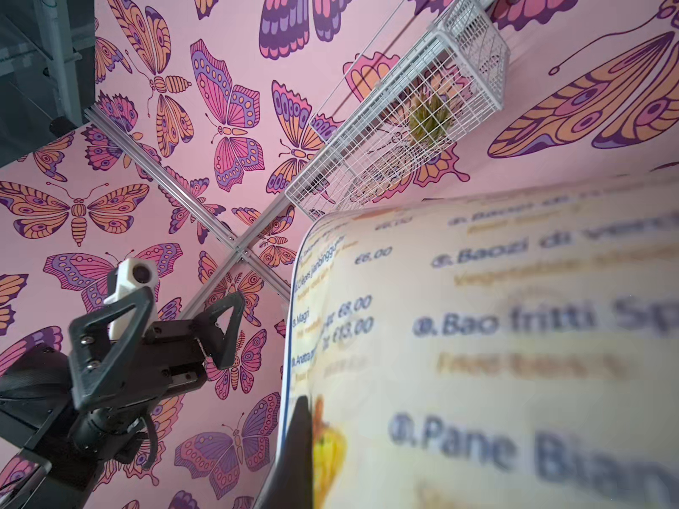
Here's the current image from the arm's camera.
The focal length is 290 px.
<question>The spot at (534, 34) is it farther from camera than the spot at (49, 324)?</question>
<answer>no</answer>
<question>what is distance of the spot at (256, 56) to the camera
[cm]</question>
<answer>49 cm</answer>
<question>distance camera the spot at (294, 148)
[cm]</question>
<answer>58 cm</answer>
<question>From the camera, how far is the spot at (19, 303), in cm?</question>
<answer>56 cm</answer>
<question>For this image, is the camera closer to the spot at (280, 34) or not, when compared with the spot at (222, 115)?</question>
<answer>yes</answer>
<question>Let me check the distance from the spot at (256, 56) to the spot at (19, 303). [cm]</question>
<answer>70 cm</answer>
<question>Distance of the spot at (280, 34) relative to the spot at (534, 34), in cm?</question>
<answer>35 cm</answer>
